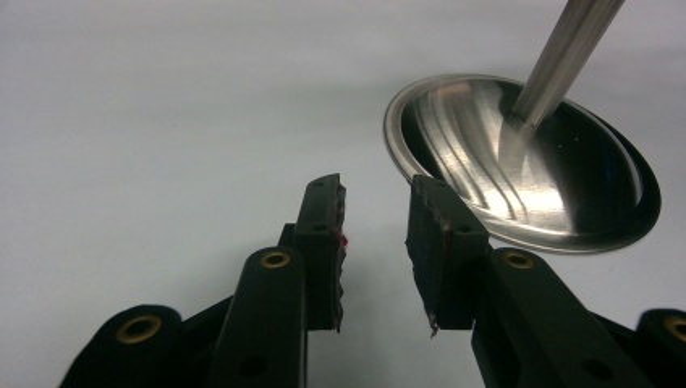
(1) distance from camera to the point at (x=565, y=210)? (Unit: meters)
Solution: Seen from the camera, the point at (x=565, y=210) lies at a depth of 0.161 meters.
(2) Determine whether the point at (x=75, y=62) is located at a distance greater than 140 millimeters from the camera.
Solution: yes
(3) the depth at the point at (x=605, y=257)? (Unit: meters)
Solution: The estimated depth of the point at (x=605, y=257) from the camera is 0.150 meters.
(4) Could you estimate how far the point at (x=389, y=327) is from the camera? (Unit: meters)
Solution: In this image, the depth of the point at (x=389, y=327) is roughly 0.121 meters.
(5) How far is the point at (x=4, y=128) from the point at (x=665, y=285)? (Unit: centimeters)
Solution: Measured in 3D, the distance from the point at (x=4, y=128) to the point at (x=665, y=285) is 30.6 centimeters.
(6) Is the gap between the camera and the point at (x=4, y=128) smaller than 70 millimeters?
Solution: no
